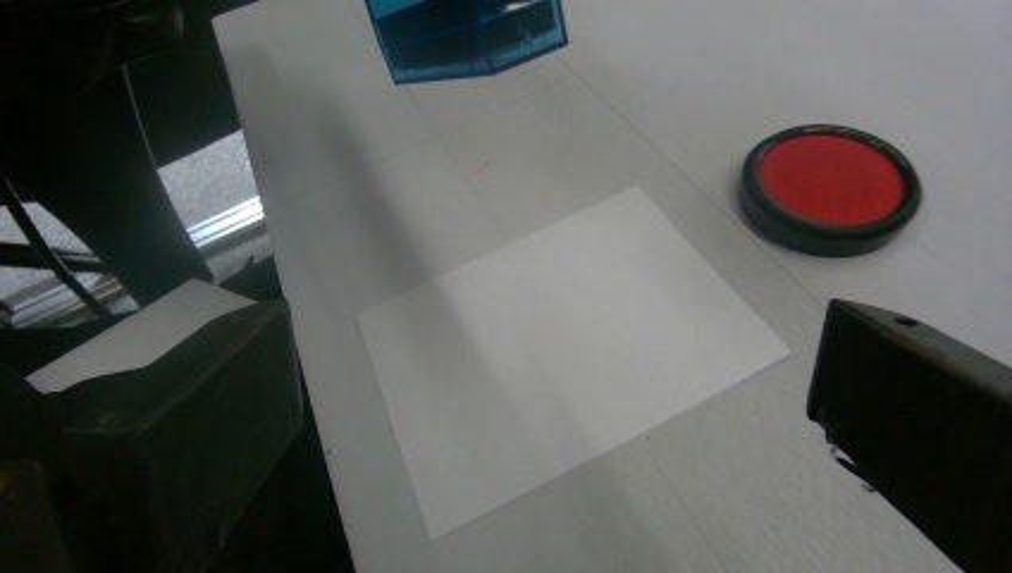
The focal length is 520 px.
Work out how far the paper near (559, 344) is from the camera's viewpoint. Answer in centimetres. Around 21 centimetres.
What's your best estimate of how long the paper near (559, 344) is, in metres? Around 0.15 metres.
